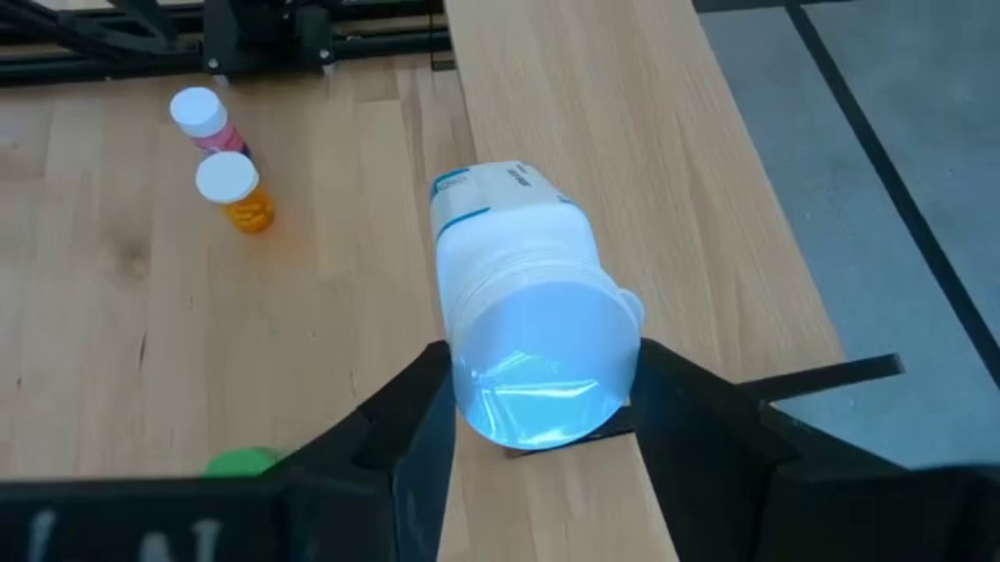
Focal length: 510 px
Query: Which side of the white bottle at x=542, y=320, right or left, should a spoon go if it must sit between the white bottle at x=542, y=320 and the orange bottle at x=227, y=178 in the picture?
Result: Left
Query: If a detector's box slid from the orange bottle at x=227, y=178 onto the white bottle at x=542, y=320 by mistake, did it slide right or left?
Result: Right
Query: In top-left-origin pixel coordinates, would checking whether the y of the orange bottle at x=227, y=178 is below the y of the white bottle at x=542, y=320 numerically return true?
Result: Yes
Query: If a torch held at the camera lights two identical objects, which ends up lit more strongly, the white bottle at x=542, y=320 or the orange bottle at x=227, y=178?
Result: The white bottle
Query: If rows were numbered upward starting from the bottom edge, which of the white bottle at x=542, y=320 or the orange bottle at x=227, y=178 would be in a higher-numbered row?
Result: The orange bottle
